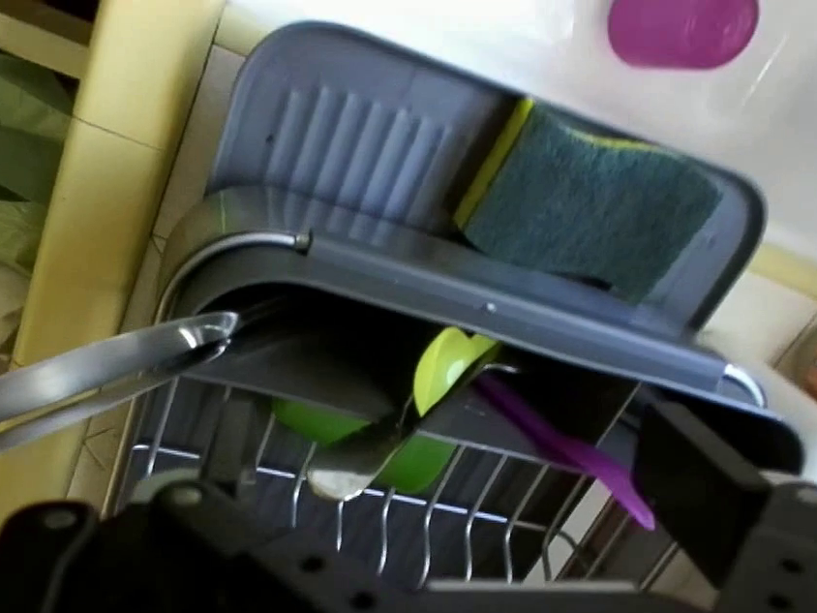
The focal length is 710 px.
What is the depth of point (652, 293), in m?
0.409
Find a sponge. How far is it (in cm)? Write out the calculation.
Position in the image: (589, 206)
Opposite edges: (481, 167), (686, 243)
Size in pixels = √((686 − 481)² + (243 − 167)²) = 219 px
Physical size ≈ 11.7 cm
Distance = focal length × physical size ÷ size in pixels = 710 × 11.7 ÷ 219 = 37.9 cm
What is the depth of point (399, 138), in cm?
35.0
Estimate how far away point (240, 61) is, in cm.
36.9
